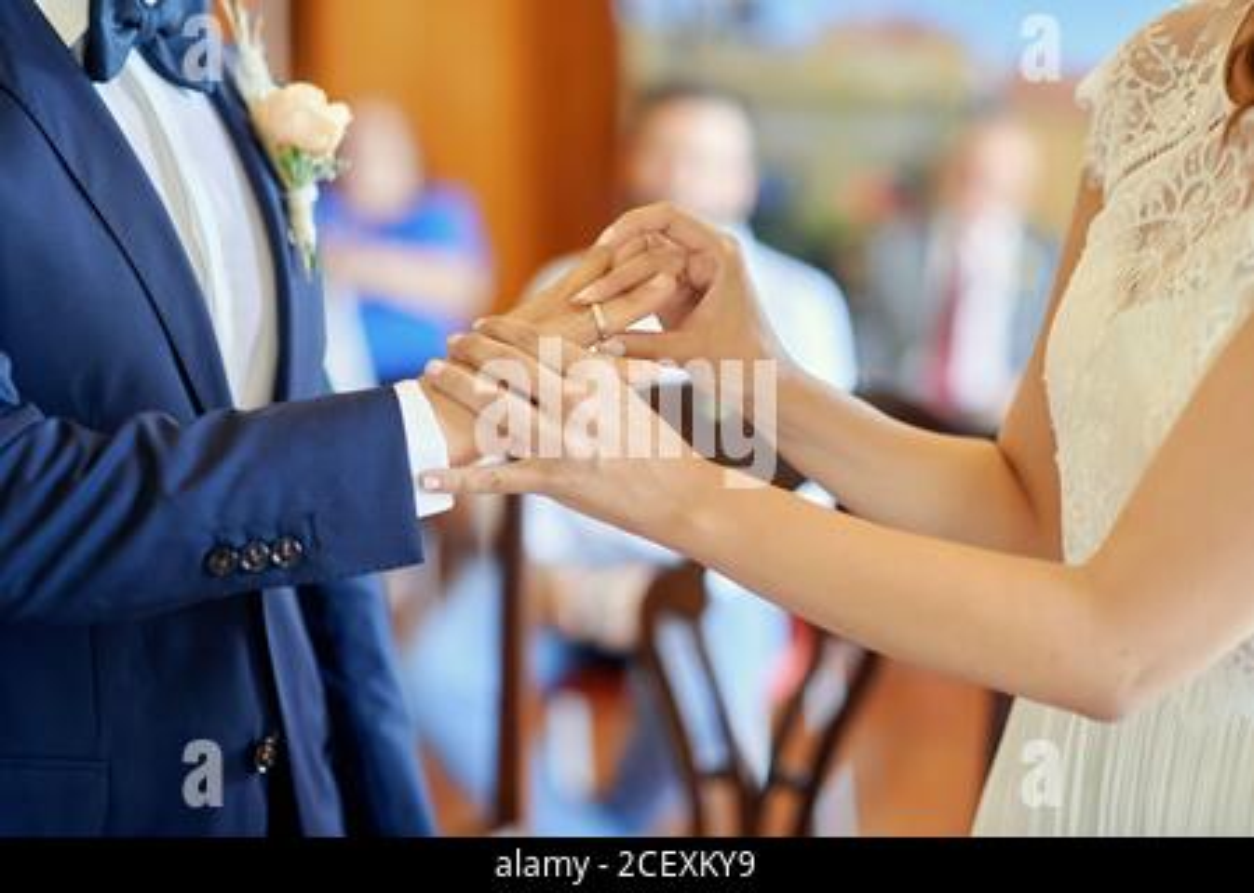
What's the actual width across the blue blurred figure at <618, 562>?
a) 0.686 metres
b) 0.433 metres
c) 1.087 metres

b)

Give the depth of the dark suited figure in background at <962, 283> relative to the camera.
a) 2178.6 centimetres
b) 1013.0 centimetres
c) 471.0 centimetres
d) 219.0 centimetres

c)

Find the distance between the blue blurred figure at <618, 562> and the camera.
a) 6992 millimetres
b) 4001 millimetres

b)

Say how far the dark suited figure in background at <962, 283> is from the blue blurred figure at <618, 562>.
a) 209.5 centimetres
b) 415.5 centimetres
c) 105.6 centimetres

c)

